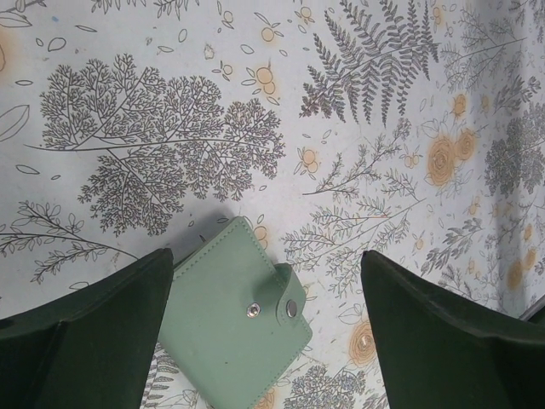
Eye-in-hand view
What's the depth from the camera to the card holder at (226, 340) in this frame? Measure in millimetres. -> 208 millimetres
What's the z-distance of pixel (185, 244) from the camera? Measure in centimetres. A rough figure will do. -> 21 centimetres
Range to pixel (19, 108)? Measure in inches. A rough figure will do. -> 6 inches
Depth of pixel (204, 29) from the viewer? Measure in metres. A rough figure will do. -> 0.20 metres
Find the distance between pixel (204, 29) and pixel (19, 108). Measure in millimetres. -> 99 millimetres
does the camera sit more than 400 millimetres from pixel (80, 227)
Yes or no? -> No
